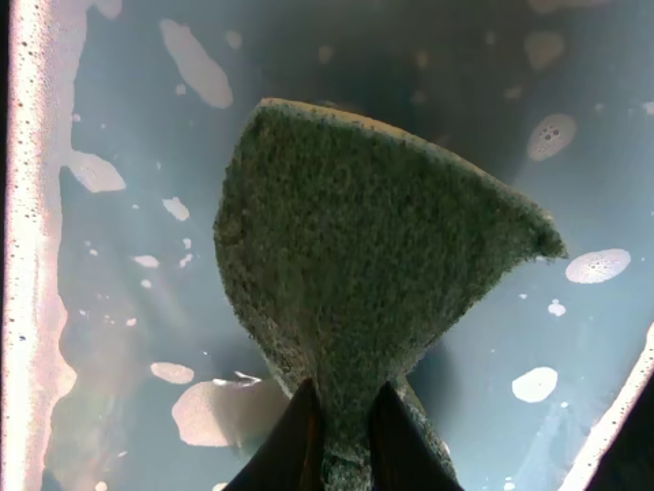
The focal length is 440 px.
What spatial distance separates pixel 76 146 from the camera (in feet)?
0.357

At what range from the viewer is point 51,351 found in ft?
0.420

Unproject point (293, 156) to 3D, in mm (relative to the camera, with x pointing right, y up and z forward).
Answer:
(-6, 17, 83)

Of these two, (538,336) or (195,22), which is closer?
(195,22)

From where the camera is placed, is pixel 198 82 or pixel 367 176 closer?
pixel 367 176

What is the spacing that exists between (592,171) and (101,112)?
119 millimetres

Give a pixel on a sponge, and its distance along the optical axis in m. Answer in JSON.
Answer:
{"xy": [356, 246], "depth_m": 0.081}

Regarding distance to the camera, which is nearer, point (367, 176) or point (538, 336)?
point (367, 176)

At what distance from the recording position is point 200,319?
123mm

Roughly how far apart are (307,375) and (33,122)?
3.46 inches

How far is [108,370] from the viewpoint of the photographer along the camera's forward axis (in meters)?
0.130

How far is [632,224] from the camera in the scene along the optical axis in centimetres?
10.9

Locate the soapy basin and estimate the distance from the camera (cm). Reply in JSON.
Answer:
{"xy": [33, 273], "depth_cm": 12.0}

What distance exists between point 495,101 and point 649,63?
1.38 inches

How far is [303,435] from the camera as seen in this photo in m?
0.069

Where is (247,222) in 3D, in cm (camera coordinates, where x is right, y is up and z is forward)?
(-1.6, 0.4, 8.9)

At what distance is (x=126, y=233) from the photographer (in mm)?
116

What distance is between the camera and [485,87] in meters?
0.100

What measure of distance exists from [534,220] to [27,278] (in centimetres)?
12.6
